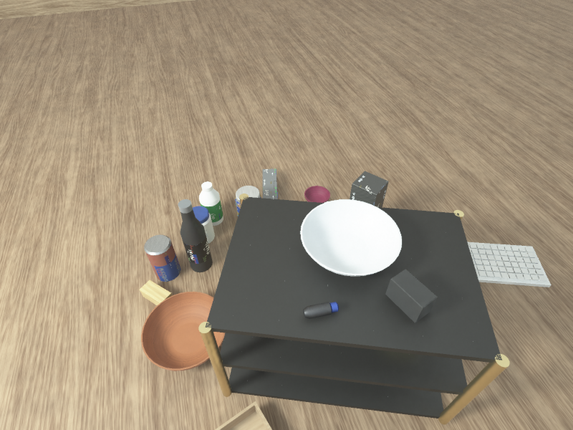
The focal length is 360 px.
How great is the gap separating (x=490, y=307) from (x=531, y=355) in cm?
13.0

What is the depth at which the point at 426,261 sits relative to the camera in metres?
0.660

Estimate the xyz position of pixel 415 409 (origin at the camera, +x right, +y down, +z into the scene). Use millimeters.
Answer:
(262, 395, 741)

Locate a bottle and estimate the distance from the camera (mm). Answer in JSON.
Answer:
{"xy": [194, 239], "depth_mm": 896}

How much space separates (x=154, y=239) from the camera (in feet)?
3.011

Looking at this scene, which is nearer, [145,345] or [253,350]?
[253,350]

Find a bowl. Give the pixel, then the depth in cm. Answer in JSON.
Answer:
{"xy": [351, 237], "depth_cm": 69.5}

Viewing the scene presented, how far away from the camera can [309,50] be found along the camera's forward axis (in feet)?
6.711

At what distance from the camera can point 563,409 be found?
75.0 centimetres

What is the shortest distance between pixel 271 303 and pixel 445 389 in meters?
0.343

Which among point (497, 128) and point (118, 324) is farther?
point (497, 128)

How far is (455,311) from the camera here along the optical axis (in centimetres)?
58.9

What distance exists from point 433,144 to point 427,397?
95.9 cm

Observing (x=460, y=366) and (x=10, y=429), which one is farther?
(x=10, y=429)

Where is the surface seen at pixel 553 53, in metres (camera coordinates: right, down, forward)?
(1.462, -0.885, 2.000)

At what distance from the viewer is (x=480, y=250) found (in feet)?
3.347

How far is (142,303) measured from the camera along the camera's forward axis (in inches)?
36.53

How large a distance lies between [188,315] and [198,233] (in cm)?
20.3

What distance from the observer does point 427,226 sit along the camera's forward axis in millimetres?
720
